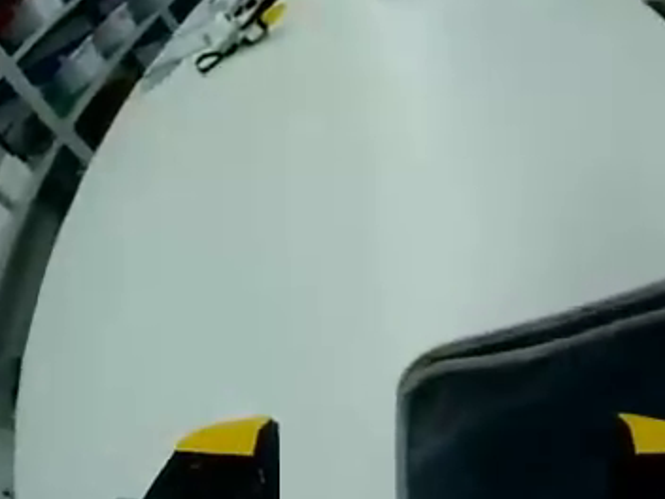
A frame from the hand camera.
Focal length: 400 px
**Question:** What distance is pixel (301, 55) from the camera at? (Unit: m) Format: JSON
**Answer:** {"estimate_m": 0.60}

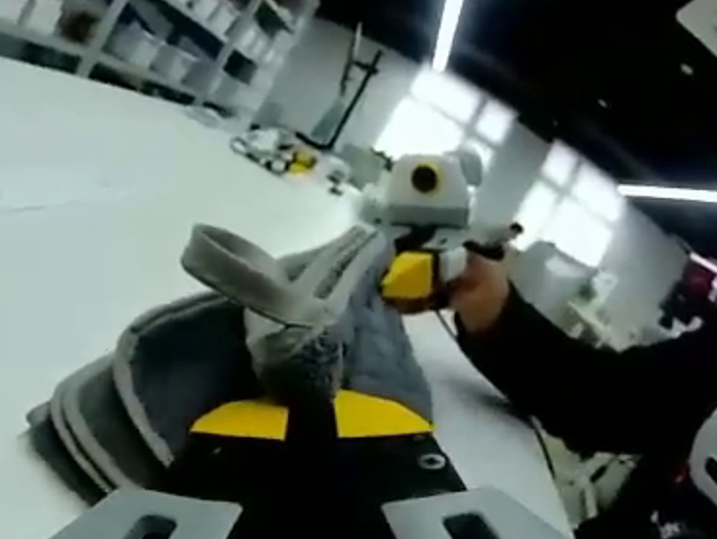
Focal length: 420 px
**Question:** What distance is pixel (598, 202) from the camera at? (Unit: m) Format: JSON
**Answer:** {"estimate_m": 5.54}

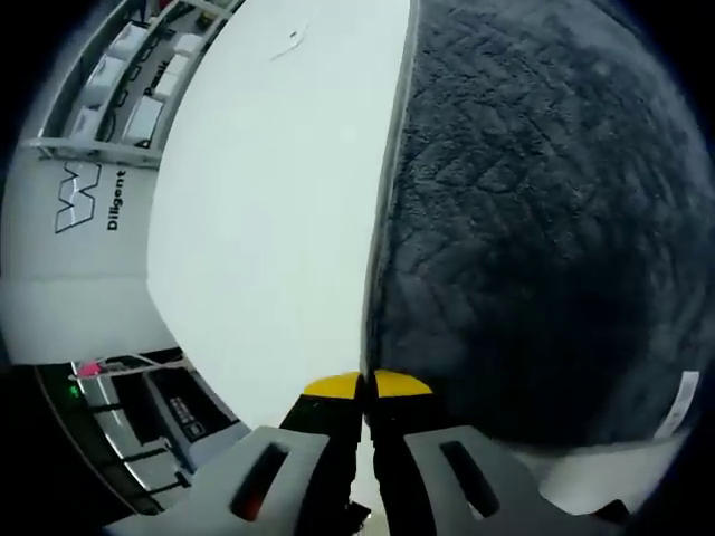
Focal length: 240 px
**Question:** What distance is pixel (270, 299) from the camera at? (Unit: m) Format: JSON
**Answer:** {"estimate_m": 0.18}

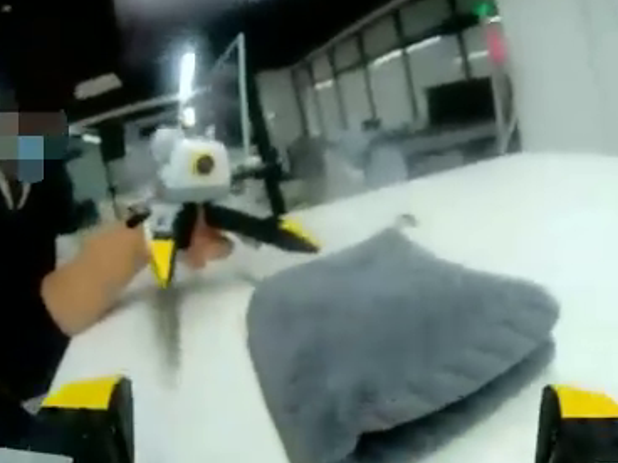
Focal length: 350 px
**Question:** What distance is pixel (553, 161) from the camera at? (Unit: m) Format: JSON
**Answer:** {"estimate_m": 0.76}

